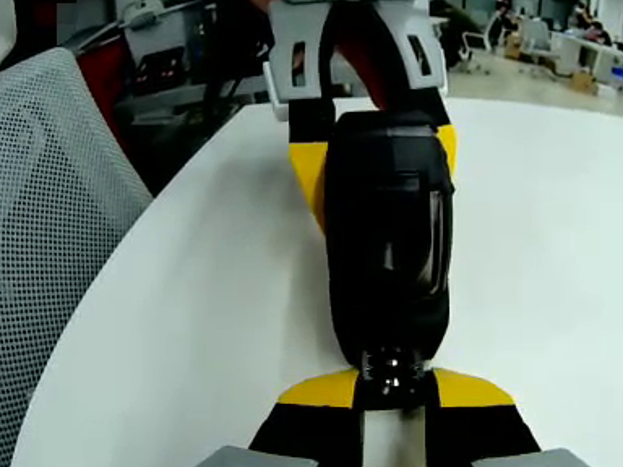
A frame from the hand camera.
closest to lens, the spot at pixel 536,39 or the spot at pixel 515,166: spot at pixel 515,166
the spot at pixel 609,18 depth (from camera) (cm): 291
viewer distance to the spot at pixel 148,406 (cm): 14
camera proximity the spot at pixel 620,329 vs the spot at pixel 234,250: spot at pixel 620,329
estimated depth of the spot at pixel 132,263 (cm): 22
